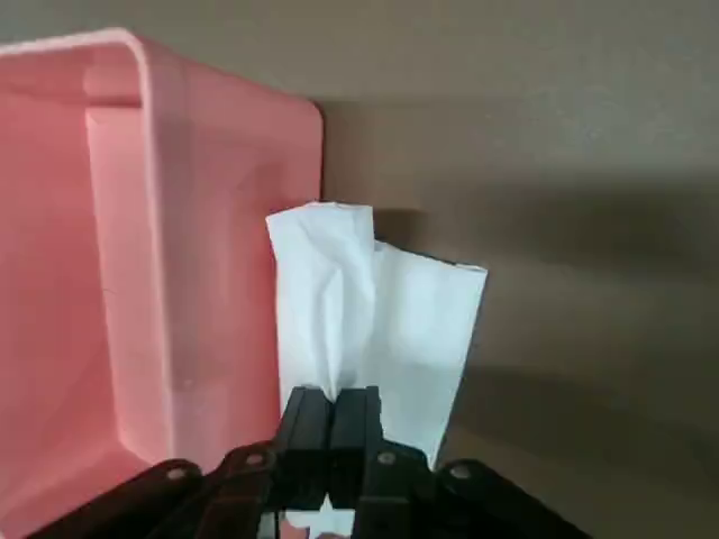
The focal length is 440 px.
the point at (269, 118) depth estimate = 7.1in
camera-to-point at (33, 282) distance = 12.5in
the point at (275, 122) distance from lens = 7.3in
